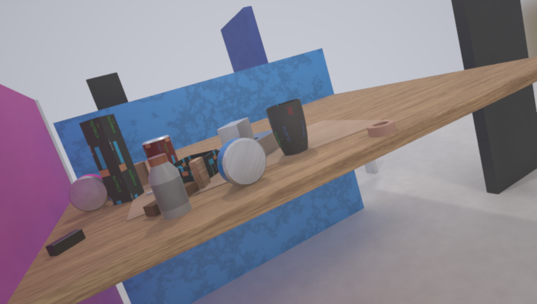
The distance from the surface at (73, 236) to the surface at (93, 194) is 0.230 metres.
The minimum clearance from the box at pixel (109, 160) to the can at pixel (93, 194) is 0.014 metres.
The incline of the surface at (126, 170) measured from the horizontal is 90°.
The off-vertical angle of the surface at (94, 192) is 0°.
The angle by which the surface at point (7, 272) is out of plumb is 0°.
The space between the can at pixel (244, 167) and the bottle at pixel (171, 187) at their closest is 0.064 metres.
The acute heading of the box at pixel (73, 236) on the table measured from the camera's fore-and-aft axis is 24°.
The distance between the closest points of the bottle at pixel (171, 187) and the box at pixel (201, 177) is 0.087 metres.
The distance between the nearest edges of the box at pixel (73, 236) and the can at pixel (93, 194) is 0.202 metres.
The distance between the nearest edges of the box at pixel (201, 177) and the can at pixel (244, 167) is 0.084 metres.
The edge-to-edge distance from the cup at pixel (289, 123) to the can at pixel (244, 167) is 0.095 metres.
